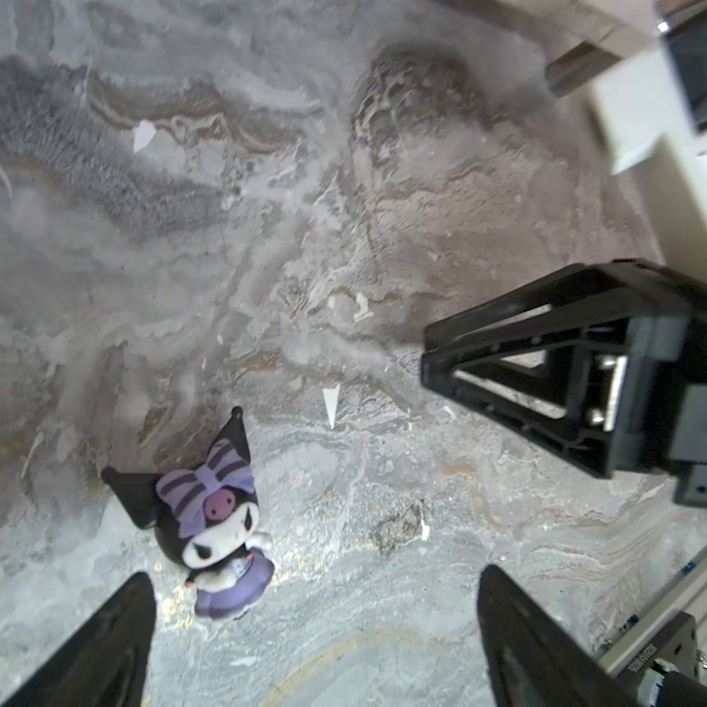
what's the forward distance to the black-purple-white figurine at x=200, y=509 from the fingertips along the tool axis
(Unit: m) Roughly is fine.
Roughly 0.03 metres.

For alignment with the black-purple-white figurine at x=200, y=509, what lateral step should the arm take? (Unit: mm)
From here, 38 millimetres to the left.

